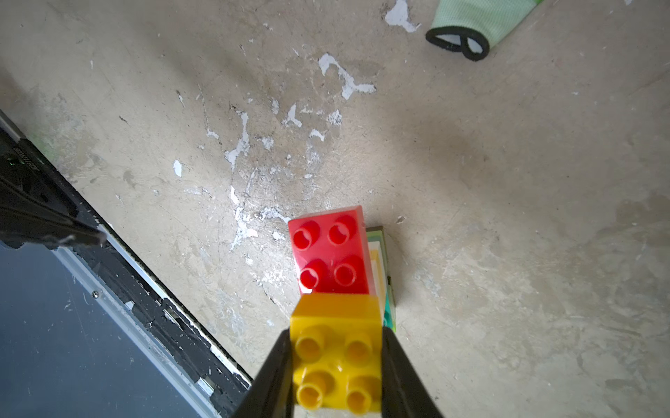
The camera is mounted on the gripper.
**Question:** Which has the lower depth value, the spot at x=116, y=154 or the spot at x=612, y=284?
**Answer:** the spot at x=612, y=284

**Question:** In this picture, how far from the camera is the spot at x=280, y=81 in cm?
**Answer:** about 23.6 centimetres

**Question:** What's the z-distance of the spot at x=67, y=269 from the camera in cm?
**Answer:** about 32.7 centimetres

**Question:** Please tell me whether the spot at x=513, y=291 or the spot at x=329, y=386 is farther from the camera.
**Answer:** the spot at x=513, y=291

**Question:** How far is the spot at x=329, y=386 away from the spot at x=116, y=154 in cm?
**Answer:** about 36.1 centimetres

**Question:** Measure how far the spot at x=67, y=269 and the spot at x=280, y=81 are from each other. In cm, please.
**Answer:** about 38.4 centimetres

**Question:** How far does the spot at x=405, y=30 lie from the point of view of this shot in cm?
**Answer:** about 20.7 centimetres

**Question:** Determine the distance from the spot at x=513, y=291 to the spot at x=612, y=284. In cm, please.
**Answer:** about 7.2 centimetres

